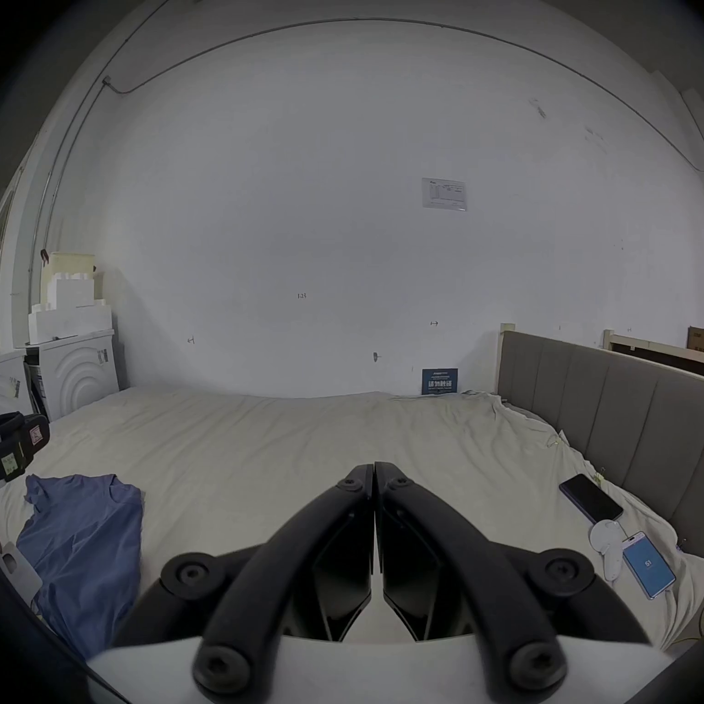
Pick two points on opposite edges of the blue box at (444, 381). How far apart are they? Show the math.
True span ≈ 17.6 cm
Opposite edges: (422, 381), (457, 381)
Apparent span = 457 - 422 = 35 px
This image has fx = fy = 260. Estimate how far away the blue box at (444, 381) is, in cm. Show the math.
Distance = focal length * true span / apparent span = 260 * 17.6 / 35 = 130.7 cm
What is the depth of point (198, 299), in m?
1.116
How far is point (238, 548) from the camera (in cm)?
32.9
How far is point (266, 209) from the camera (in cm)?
106.3
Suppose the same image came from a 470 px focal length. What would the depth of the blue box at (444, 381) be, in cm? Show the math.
Distance = focal length * true span / apparent span = 470 * 17.6 / 35 = 236.3 cm
